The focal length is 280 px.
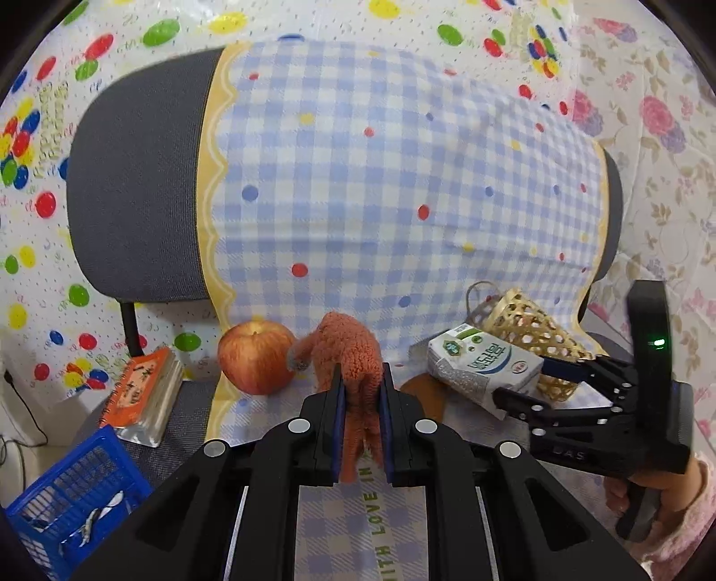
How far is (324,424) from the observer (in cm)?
7.8

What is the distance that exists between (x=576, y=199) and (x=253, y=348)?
46.3 centimetres

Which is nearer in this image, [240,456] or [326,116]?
[240,456]

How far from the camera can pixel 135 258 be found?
0.656 feet

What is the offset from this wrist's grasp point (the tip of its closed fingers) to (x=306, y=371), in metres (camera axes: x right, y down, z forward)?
(-0.058, 0.037, 0.156)

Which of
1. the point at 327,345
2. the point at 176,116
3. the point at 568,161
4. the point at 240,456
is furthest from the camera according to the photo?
the point at 568,161

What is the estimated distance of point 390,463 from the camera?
65 millimetres

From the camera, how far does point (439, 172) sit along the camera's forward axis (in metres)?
0.235

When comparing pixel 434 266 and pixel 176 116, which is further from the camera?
pixel 434 266

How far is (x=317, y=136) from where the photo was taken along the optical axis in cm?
20.2

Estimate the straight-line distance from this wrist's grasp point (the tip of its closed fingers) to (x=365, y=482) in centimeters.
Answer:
11.4

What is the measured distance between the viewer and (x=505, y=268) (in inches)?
12.27

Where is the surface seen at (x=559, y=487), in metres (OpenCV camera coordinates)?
(0.050, 0.046, 0.044)

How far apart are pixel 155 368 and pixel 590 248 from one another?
617 mm

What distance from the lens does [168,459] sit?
170mm

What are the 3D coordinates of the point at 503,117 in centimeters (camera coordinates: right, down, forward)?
(16.7, -22.0, 23.7)

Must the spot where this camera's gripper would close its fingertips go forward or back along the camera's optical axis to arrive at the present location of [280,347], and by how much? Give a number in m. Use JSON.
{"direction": "forward", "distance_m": 0.112}

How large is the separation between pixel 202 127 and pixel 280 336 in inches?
8.31

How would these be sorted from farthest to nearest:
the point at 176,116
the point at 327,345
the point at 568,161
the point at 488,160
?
the point at 568,161 > the point at 488,160 > the point at 176,116 > the point at 327,345

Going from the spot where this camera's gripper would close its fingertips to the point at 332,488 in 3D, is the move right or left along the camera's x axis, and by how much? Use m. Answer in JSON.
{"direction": "left", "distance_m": 0.021}

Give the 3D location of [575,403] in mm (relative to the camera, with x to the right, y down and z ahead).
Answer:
(269, 123, 251)

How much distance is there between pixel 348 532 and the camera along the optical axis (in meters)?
0.146

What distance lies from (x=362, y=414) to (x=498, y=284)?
0.283 m

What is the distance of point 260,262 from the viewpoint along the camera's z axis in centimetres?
23.7

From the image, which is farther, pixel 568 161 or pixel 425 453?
pixel 568 161

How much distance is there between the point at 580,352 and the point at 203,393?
0.405m

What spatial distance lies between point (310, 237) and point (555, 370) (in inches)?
10.13
